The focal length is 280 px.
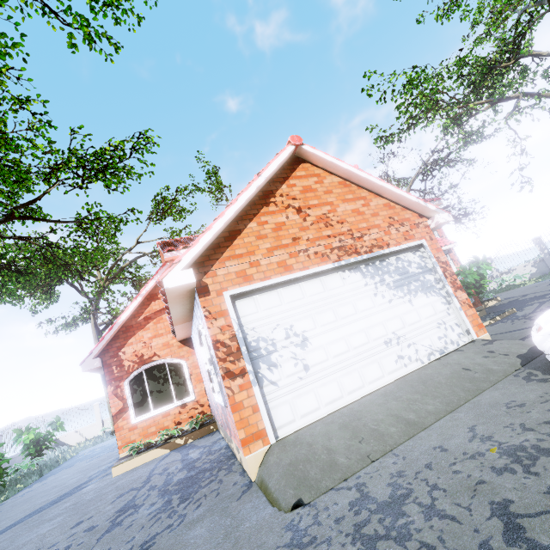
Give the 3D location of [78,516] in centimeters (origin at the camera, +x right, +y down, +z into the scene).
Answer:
(-385, 473, 539)

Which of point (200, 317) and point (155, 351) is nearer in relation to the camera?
point (200, 317)

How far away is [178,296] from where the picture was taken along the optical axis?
4.95m

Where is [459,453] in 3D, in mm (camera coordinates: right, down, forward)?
(1961, 1897, 2926)

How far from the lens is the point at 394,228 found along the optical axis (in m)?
6.70

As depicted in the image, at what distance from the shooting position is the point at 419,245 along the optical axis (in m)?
6.88

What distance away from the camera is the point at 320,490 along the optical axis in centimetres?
316

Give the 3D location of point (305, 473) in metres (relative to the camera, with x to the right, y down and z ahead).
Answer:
(0.38, 2.49, 3.46)

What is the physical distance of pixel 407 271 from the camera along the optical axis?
255 inches

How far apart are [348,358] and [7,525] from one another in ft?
29.8

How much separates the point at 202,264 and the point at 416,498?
4.23 meters

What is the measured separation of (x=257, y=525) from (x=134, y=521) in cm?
256

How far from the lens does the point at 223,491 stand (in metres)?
4.12

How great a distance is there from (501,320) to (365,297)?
6.42 m

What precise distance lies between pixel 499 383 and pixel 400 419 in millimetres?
1740

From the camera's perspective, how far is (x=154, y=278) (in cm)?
1023

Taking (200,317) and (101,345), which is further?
(101,345)

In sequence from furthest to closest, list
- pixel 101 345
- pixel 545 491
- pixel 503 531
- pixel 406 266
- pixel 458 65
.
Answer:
pixel 458 65 > pixel 101 345 > pixel 406 266 > pixel 545 491 > pixel 503 531

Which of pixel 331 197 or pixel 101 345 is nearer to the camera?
pixel 331 197

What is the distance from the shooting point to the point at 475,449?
2.90m

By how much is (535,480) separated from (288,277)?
13.1ft

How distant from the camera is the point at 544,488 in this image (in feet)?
6.91

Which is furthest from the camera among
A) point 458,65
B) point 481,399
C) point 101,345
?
point 458,65
